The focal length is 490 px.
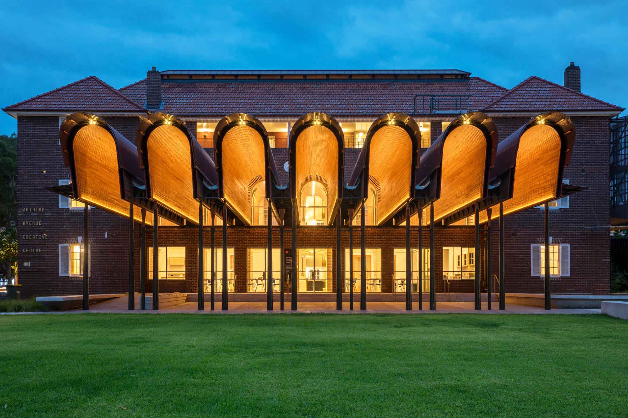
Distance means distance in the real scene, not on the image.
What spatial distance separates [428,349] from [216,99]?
824 inches

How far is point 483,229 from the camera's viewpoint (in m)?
25.9

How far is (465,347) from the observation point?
9508 millimetres

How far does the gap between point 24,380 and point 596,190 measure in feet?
85.0

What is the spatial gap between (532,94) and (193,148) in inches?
737

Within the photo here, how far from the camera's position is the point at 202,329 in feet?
39.7

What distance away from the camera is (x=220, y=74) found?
28.7 meters

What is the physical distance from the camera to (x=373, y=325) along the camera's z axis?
1279 centimetres

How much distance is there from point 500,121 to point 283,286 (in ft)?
49.4

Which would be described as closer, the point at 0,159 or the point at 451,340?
the point at 451,340

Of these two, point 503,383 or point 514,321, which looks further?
point 514,321

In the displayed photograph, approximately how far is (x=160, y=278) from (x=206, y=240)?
3.48 metres

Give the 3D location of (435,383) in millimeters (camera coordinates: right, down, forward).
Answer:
(1675, 2408, 6738)

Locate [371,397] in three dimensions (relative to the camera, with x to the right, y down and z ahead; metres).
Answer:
(0.73, 2.38, 6.14)

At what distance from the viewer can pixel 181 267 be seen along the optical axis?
25.5m

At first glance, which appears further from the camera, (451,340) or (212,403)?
(451,340)

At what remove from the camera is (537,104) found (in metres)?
25.0

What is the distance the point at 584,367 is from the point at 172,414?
6.32 m

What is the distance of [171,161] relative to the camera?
17625mm

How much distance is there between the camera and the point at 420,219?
18609mm

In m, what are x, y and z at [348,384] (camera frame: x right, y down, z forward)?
(0.47, 2.41, 6.73)

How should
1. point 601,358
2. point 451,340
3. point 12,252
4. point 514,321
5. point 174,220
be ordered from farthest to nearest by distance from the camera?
point 12,252, point 174,220, point 514,321, point 451,340, point 601,358

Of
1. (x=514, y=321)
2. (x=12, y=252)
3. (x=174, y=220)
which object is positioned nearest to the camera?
(x=514, y=321)
